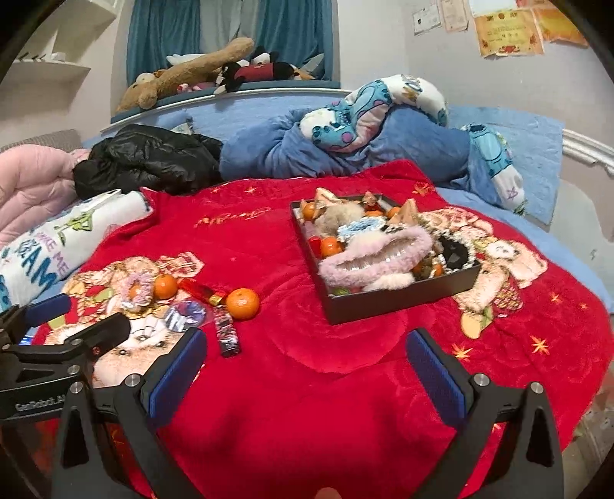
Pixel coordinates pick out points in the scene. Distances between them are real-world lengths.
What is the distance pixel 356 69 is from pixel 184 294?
149.8 cm

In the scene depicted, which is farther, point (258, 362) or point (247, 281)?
point (247, 281)

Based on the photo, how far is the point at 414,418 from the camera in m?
0.144

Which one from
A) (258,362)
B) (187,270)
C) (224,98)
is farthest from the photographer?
(224,98)

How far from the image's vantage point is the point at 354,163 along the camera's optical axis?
0.791m

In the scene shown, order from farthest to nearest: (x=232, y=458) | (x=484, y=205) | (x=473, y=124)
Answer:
1. (x=473, y=124)
2. (x=484, y=205)
3. (x=232, y=458)

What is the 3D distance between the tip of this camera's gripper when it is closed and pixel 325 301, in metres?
0.118

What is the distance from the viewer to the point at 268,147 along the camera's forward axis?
0.773 m

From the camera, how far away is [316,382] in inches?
7.26

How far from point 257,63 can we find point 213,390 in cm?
157.6

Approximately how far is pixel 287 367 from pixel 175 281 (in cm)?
20.6

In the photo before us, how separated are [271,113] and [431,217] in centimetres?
113.1

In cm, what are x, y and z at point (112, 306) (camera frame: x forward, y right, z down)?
(25.7, -28.5, 6.6)

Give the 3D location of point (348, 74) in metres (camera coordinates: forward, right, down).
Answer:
(1.074, 0.252, -1.112)

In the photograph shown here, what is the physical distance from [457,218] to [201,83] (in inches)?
59.97

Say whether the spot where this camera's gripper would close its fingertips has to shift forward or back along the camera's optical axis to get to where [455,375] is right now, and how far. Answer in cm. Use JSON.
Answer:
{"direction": "back", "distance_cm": 6.5}

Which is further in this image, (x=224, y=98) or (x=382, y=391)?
(x=224, y=98)

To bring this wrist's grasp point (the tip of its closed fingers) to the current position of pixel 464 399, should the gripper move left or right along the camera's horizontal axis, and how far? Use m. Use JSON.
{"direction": "right", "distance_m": 0.049}

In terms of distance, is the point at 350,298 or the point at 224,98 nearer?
the point at 350,298

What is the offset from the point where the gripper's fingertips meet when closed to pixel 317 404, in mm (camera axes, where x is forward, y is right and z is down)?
(37, 8, 80)

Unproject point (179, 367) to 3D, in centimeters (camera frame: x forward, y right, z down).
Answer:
(7.6, -4.9, 4.2)

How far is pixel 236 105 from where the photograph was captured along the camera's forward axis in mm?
1092

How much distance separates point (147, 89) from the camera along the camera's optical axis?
2.864 ft

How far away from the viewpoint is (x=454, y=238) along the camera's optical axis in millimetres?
259

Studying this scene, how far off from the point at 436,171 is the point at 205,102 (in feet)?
4.071

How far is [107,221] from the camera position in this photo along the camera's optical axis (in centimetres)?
41.6

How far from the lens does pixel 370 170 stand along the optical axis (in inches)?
29.22
